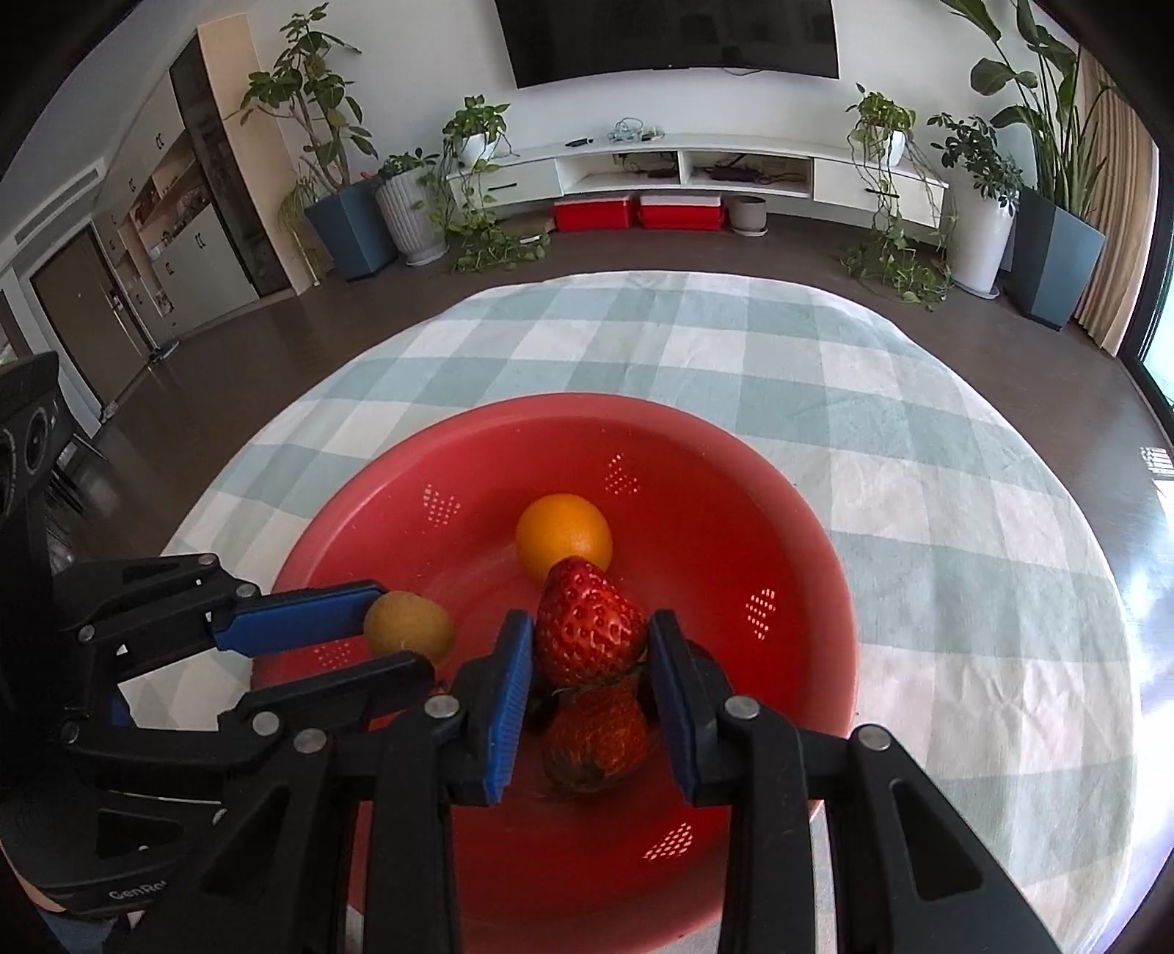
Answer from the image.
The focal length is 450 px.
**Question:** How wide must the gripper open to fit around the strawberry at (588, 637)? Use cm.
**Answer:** 3.1 cm or so.

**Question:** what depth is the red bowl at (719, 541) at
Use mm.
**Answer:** About 157 mm from the camera.

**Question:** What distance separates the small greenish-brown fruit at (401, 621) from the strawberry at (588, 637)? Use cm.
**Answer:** About 5.4 cm, straight-line.

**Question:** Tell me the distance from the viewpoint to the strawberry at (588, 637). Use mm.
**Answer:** Maybe 113 mm.

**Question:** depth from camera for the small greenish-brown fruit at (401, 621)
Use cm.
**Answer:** It's roughly 11.9 cm from the lens.

